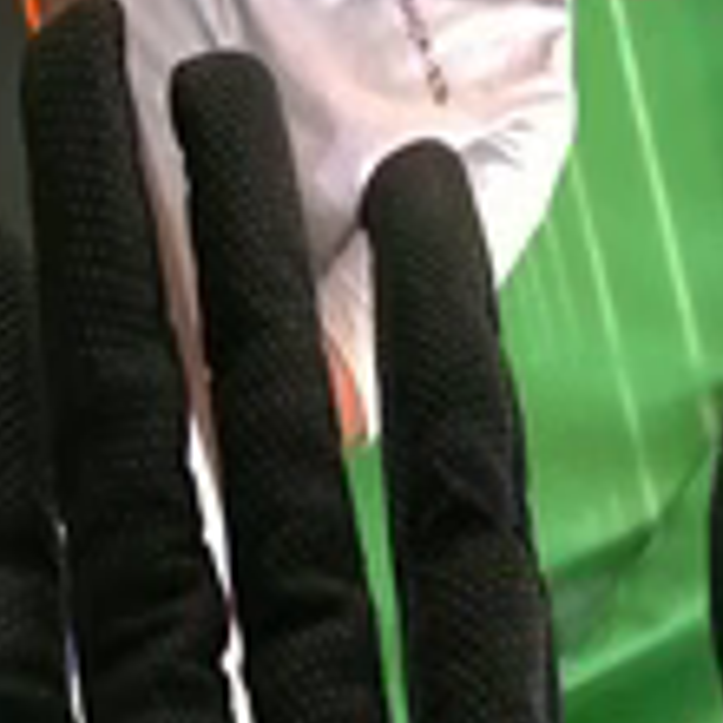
From the lens, the spot at pixel (719, 154) is about 4.7 feet away.
The distance between the lens and the spot at pixel (673, 167) is 4.8 feet.
From where the picture was taken, the spot at pixel (568, 226) is about 4.8 feet away.
The depth of the spot at pixel (680, 180) is 4.8 feet.
